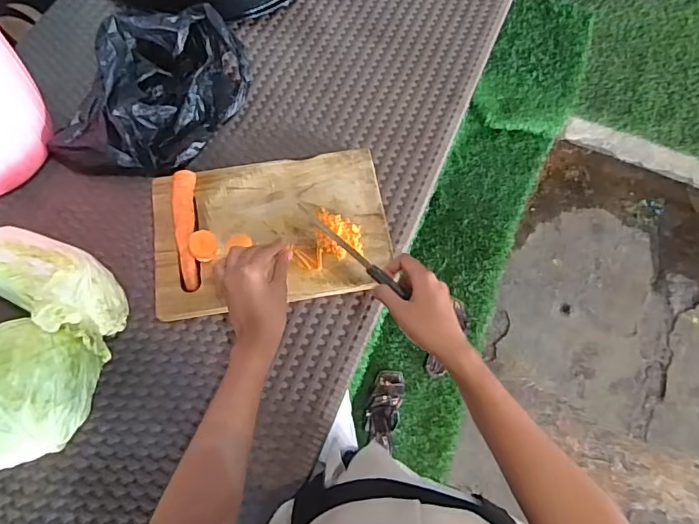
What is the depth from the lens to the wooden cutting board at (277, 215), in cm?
66.1
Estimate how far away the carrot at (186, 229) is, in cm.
64.2
